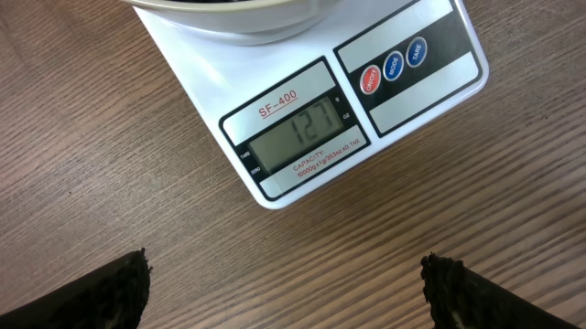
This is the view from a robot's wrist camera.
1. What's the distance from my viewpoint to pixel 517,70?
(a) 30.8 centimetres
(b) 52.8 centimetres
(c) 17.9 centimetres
c
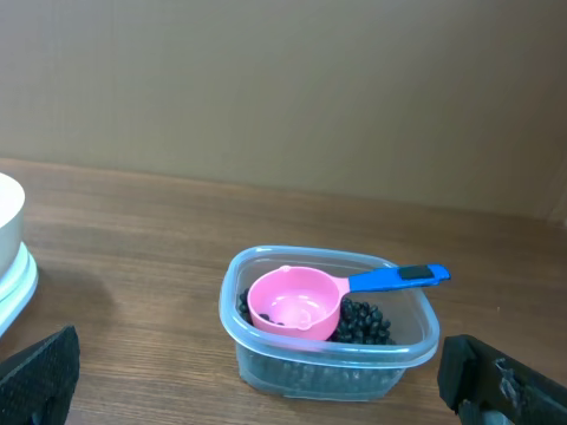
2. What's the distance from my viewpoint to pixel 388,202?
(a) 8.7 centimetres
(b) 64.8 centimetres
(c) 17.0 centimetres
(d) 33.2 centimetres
b
